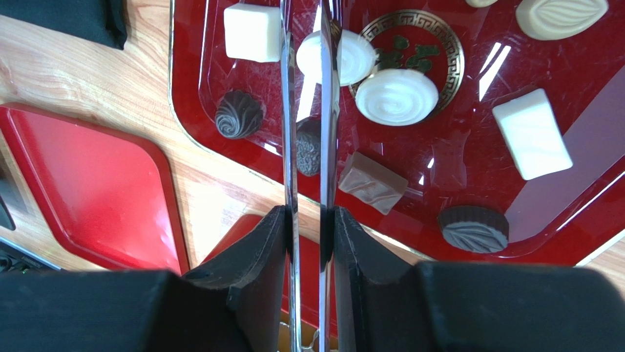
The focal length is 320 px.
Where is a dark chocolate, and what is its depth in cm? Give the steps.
Position in the image: (474, 226)
Opposite edges: (472, 251), (474, 206)
Span in pixels = √((474 - 472)² + (251 - 206)²) = 45 px
Actual span ≈ 2.5 cm
Distance = focal length × actual span / span in pixels = 320 × 2.5 / 45 = 17.8 cm
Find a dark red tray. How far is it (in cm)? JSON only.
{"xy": [563, 208], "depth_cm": 16.0}
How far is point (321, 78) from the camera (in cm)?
16.0
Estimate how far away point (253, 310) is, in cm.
6.8
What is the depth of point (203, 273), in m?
0.072
